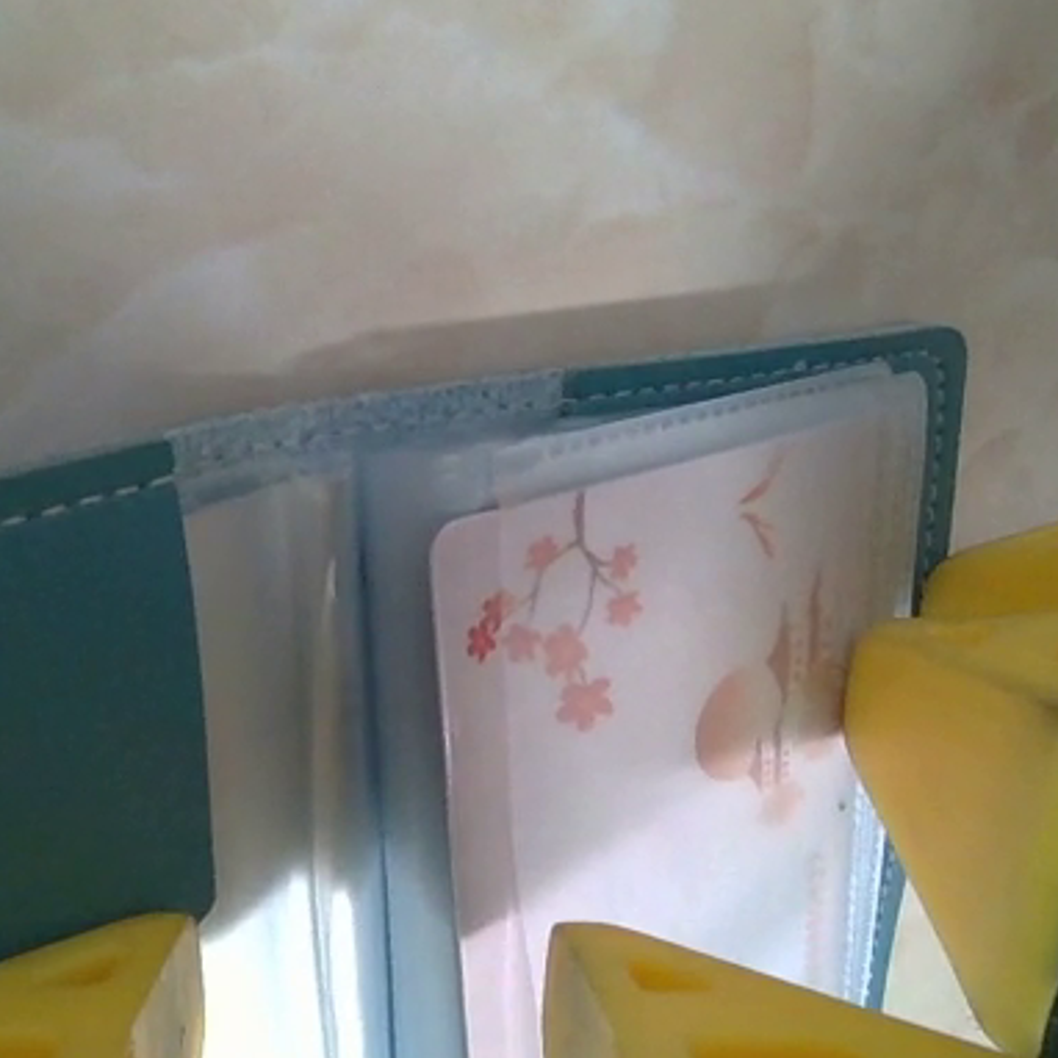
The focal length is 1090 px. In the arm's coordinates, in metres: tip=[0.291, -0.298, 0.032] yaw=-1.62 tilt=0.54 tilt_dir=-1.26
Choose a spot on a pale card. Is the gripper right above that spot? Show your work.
Pale card: at (660, 702)
Spot straight below the gripper: (322, 912)
Error right in the image ≈ 0.033 m
Error up in the image ≈ 0.018 m
Image right, in the arm's axes = (cos(yaw), sin(yaw)) = (cos(-1.62), sin(-1.62)) = (-0.049, -0.999)
Image up, in the arm's axes = (-sin(yaw), cos(yaw)) = (0.999, -0.049)
Move = error right × image right + error up × image up = 0.033 × (-0.049, -0.999) + 0.018 × (0.999, -0.049) = (0.016, -0.034) m
New position = tip + move = (0.291, -0.298) + (0.016, -0.034) = (0.307, -0.332) m
Length of the move = √(0.016² + (-0.034)²) = 0.038 m
Lined up (within 0.02 m)? 0.038 ≥ 0.02, so no
